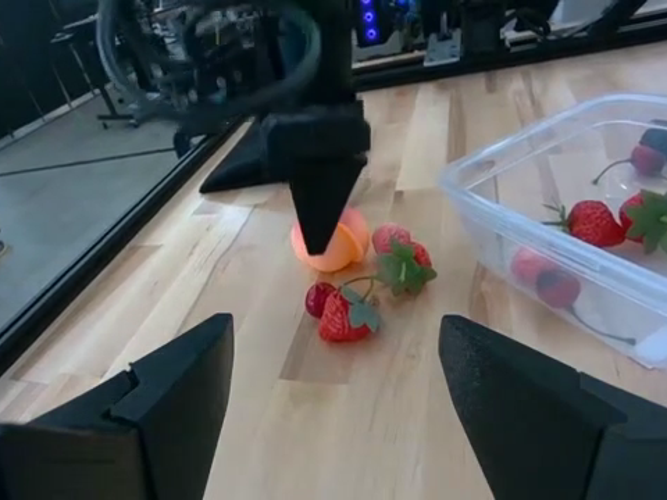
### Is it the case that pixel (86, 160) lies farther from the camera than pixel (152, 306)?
Yes

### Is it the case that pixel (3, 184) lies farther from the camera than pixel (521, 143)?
Yes

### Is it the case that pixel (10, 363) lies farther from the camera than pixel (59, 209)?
No

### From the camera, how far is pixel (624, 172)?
35.9 cm

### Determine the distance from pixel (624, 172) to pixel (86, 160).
376.0 cm

